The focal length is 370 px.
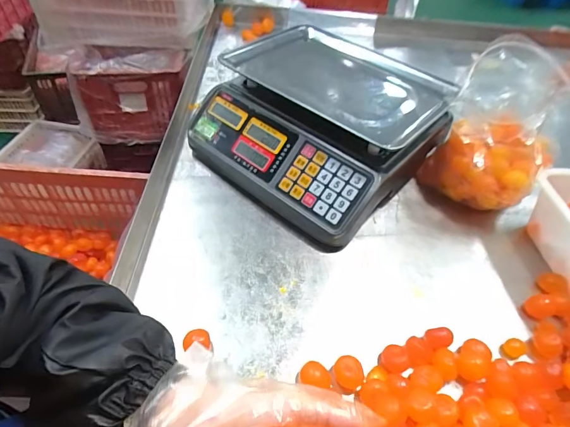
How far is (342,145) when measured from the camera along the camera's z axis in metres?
0.534

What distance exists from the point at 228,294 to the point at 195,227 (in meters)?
0.124

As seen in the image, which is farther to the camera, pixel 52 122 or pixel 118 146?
pixel 52 122

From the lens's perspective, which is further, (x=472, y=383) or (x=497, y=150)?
(x=497, y=150)

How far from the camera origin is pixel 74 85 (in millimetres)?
1097

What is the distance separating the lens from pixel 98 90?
110.4 cm

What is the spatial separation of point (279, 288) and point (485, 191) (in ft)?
1.093

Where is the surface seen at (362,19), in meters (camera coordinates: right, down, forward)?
(0.212, -0.529, 1.002)

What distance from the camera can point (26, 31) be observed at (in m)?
1.872

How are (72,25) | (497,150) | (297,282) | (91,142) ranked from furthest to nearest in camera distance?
1. (91,142)
2. (72,25)
3. (497,150)
4. (297,282)

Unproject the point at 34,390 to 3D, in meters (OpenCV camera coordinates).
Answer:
(-0.177, 0.125, 0.259)

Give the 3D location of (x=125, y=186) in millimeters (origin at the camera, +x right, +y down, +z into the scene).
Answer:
(-335, -56, 769)

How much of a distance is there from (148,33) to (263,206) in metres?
0.921

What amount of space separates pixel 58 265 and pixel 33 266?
22 mm

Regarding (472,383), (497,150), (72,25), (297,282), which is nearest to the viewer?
(472,383)

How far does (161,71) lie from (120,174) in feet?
1.608

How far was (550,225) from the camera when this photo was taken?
1.717 ft

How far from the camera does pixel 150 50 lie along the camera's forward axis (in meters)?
1.193

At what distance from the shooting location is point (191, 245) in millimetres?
517

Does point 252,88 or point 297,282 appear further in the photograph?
point 252,88

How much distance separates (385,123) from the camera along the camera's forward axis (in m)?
0.532

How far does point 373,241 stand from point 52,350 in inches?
16.39

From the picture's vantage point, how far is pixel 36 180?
2.477 ft
